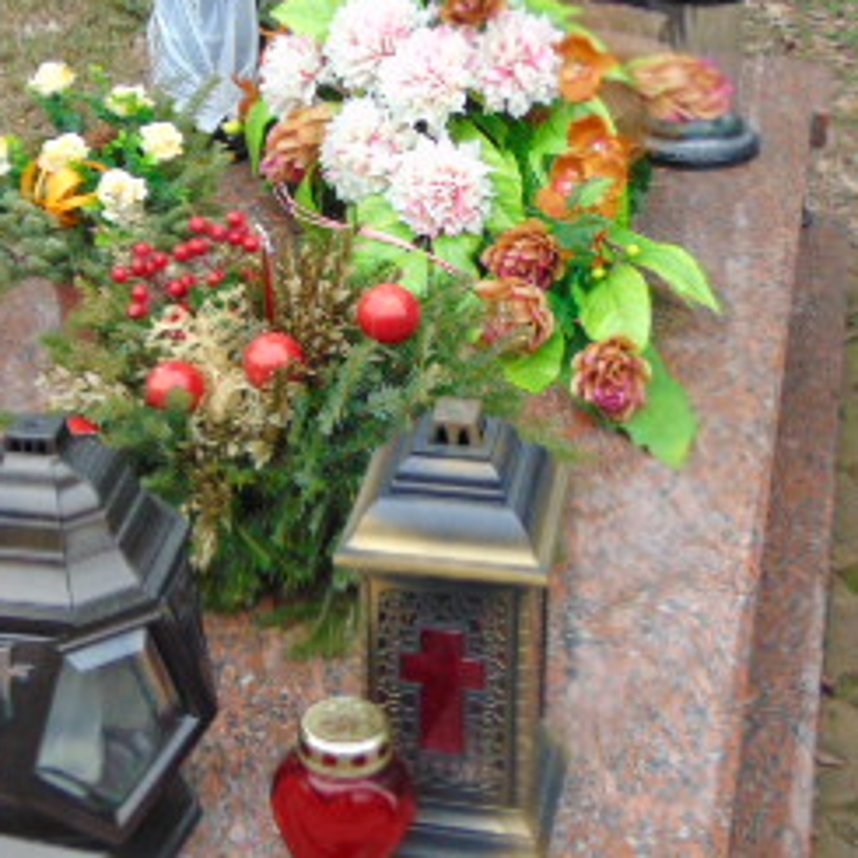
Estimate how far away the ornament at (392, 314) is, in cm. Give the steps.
Edges: (354, 314), (422, 314)
Physical size ≈ 5.5 cm
Size in pixels = 422 - 354 = 68 px
Focal length ≈ 2270 px
Depth = focal length · physical size / size in pixels = 2270 · 5.5 / 68 = 183.6 cm
